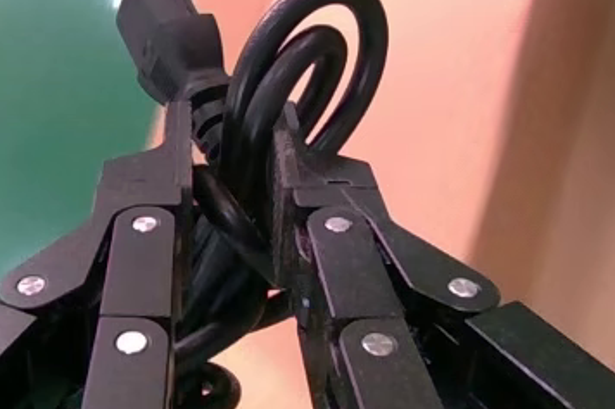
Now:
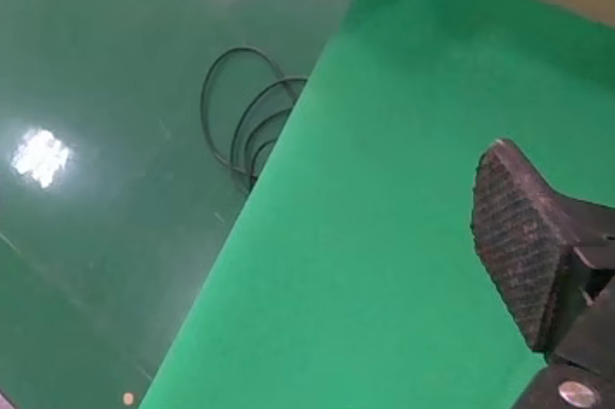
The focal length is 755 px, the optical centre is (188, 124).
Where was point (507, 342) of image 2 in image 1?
out of view
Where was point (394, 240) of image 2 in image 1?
out of view
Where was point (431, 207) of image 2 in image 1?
out of view
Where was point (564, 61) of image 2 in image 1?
out of view
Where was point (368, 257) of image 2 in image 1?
out of view
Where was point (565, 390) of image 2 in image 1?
on the gripper
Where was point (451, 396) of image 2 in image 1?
out of view
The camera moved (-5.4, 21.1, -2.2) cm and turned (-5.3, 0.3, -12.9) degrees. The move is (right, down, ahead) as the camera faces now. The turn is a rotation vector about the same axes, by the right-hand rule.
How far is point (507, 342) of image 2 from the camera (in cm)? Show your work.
In image 1: out of view, so can't triangulate
Estimated depth ≈ 31.0 cm
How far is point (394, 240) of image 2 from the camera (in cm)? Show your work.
In image 1: out of view, so can't triangulate
Estimated depth ≈ 34.5 cm
